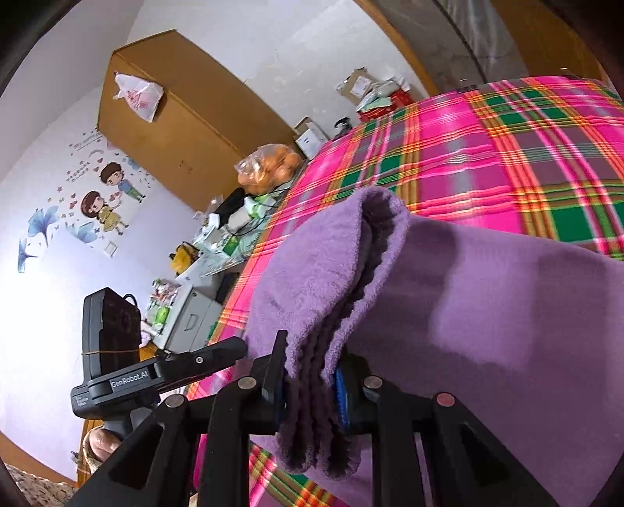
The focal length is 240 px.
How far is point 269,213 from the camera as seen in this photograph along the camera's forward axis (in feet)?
3.042

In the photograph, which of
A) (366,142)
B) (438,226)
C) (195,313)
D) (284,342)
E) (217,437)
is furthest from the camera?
(195,313)

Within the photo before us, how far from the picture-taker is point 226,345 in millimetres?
181

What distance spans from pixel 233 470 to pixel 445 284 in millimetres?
156

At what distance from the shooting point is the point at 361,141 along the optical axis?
424mm

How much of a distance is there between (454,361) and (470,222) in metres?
0.118

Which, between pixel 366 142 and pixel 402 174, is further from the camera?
pixel 366 142

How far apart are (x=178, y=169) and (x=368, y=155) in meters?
1.488

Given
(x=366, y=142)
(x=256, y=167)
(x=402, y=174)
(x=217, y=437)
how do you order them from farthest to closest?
(x=256, y=167)
(x=366, y=142)
(x=402, y=174)
(x=217, y=437)

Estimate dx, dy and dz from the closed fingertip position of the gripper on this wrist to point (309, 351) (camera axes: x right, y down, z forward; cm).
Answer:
(-0.1, -0.5, -3.4)

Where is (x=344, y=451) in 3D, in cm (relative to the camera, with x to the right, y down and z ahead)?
(1.6, 7.9, 8.5)

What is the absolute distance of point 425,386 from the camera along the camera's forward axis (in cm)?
12.5

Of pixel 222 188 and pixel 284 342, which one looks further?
pixel 222 188

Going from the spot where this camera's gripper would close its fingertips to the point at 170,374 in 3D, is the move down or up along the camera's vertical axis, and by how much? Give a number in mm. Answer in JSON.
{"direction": "down", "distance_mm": 34}

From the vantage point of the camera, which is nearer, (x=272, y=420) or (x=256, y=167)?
(x=272, y=420)

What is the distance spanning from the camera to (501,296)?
11.3cm

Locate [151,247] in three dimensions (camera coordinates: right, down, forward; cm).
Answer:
(-115.8, -19.3, 147.0)

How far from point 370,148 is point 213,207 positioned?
981 mm

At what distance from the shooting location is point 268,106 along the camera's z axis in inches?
53.81

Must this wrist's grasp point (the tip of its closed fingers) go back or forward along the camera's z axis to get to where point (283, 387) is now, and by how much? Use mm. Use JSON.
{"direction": "back", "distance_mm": 44}

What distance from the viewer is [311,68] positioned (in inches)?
42.20

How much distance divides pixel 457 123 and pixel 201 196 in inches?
65.85

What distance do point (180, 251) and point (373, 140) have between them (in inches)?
54.36

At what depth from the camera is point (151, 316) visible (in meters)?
1.268

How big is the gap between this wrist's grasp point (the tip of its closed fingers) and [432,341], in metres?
0.079

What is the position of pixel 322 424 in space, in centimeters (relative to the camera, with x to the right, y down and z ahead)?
(0.6, 6.4, 8.8)

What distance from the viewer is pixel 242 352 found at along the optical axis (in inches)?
7.28
